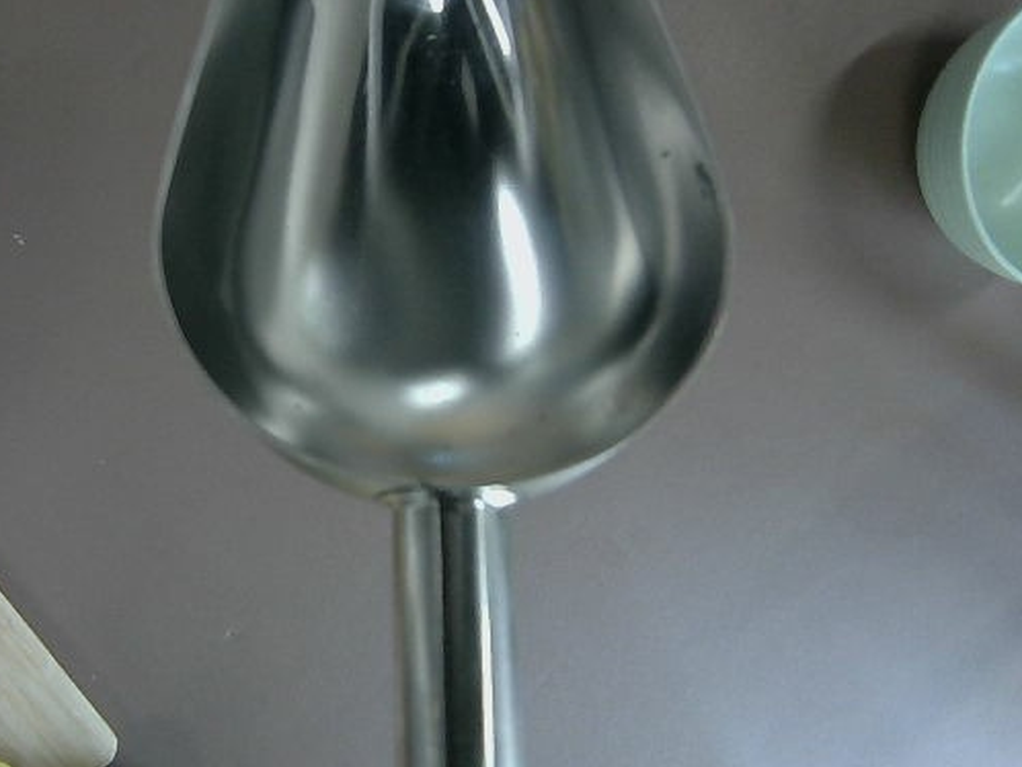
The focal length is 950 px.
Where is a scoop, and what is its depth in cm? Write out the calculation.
Pixel: (446, 226)
Edges: (187, 342), (706, 342)
Size in pixels = 706 - 187 = 519 px
True size: about 7.4 cm
Distance from the camera = focal length * true size / size in pixels = 950 * 7.4 / 519 = 13.5 cm
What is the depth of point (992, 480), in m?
0.49
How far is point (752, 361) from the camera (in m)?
0.45
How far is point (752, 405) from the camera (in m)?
0.46
